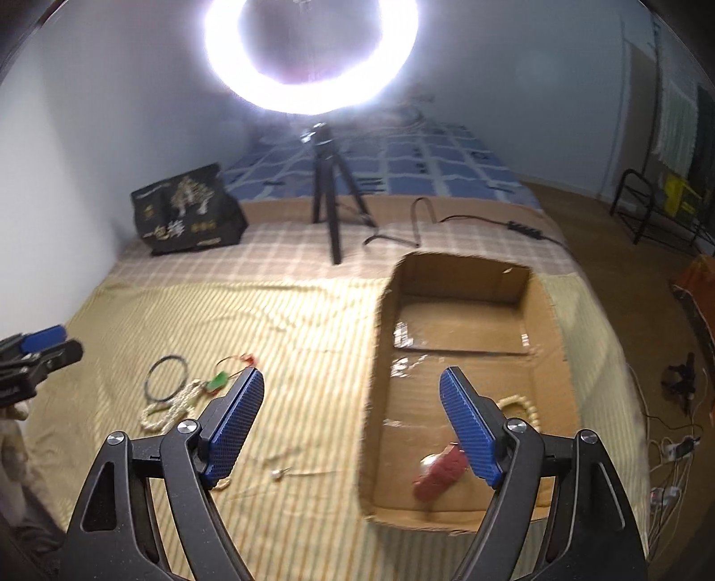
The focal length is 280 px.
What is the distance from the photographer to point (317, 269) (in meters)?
0.393

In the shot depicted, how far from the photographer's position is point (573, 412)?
0.511 feet

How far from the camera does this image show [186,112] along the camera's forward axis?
61.0 cm

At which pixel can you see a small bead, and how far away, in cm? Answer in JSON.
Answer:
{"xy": [279, 473], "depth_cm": 20.4}

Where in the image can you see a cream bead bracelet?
(525, 404)

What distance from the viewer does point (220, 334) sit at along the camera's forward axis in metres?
0.319

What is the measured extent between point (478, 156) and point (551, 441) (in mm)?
989

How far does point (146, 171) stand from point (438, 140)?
102.8cm

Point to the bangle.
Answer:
(166,378)

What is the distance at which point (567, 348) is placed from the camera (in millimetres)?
252

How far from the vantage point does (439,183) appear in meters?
0.617

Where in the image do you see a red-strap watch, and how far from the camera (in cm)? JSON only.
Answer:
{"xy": [440, 471], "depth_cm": 14.7}

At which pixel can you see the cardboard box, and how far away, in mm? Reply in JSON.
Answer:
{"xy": [464, 277], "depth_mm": 301}

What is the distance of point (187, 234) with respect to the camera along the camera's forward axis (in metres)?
0.439

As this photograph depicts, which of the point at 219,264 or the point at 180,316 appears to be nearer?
the point at 180,316

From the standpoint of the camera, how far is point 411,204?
1.662ft

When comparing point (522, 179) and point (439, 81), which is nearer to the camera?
point (439, 81)

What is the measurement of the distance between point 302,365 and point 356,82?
0.342 metres

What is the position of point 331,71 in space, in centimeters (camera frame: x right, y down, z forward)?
(-2.5, -27.9, 25.5)

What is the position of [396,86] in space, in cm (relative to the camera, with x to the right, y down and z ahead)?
(16.4, -77.4, 78.8)

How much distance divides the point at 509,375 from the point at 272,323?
27.7cm

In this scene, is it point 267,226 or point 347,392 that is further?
point 267,226
